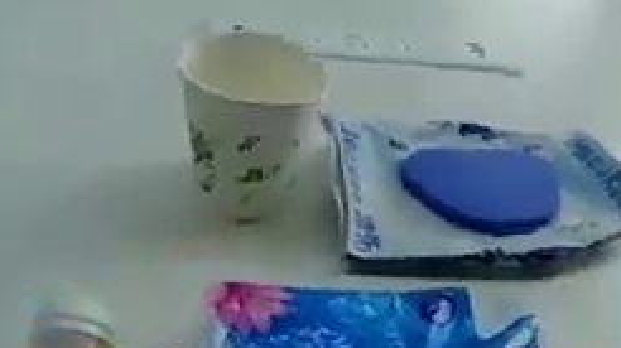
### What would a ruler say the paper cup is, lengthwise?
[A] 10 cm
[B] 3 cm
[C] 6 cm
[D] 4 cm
A

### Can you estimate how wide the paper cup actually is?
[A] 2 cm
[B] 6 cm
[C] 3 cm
B

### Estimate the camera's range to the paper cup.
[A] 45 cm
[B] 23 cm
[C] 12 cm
B

